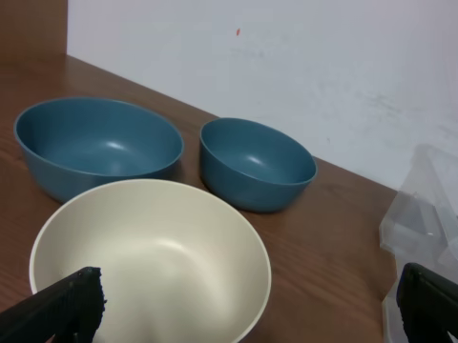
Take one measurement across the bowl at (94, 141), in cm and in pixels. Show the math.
Physical size ≈ 16.4 cm
Edge pixels: (25, 158), (171, 124)
Size in the image = √((171 - 25)² + (158 - 124)²) = 150 px
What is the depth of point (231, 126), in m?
0.479
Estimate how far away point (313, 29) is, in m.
0.531
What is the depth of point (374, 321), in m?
0.319
